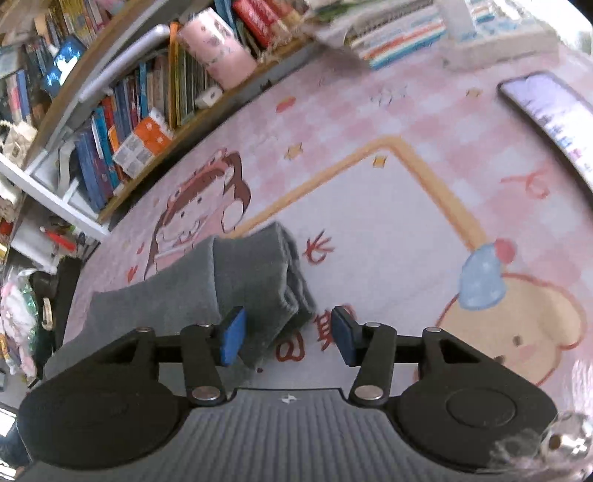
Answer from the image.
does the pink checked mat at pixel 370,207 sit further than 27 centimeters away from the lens Nope
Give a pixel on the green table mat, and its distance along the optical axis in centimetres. No green table mat in view, so I can't say.
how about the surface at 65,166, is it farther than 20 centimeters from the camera Yep
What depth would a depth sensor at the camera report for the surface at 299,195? 25.1 centimeters
